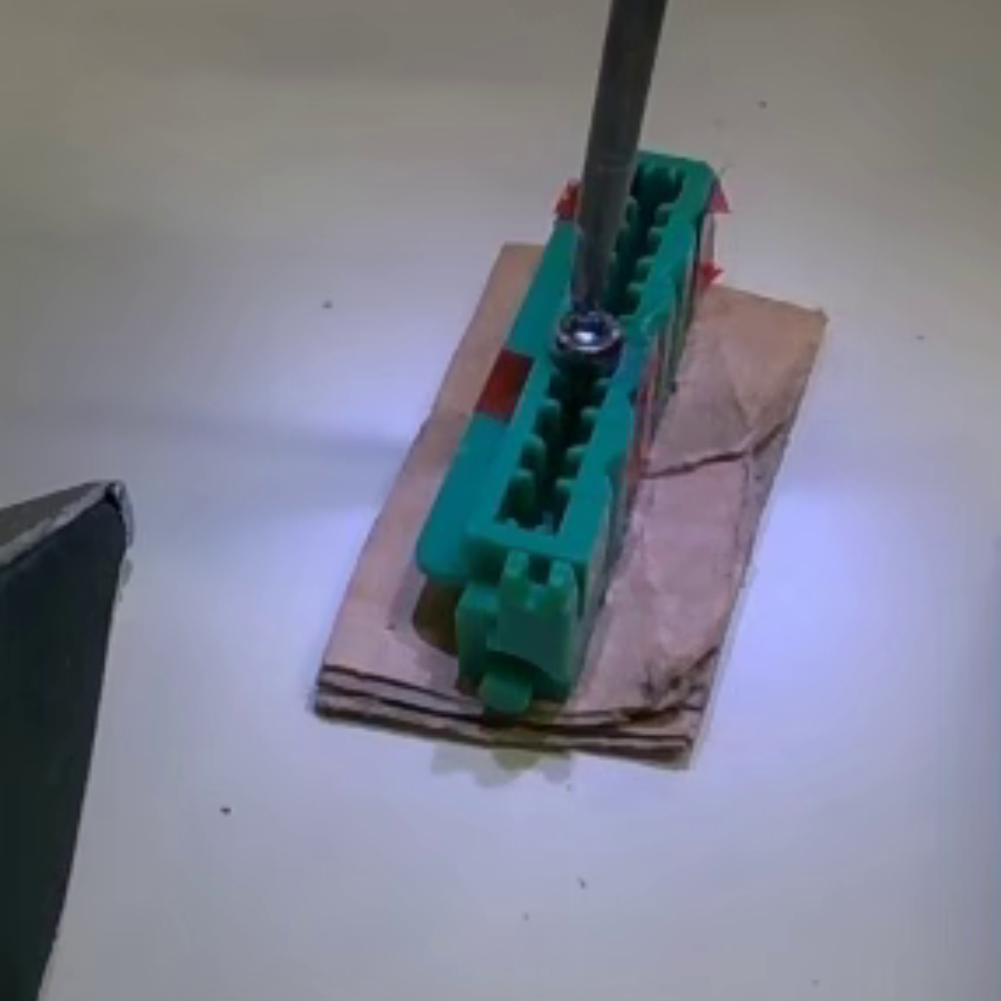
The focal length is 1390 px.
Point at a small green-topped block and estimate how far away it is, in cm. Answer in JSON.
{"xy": [523, 533], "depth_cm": 9.0}
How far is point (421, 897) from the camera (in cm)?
9.0
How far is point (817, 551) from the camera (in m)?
0.11
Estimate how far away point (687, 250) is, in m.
0.11
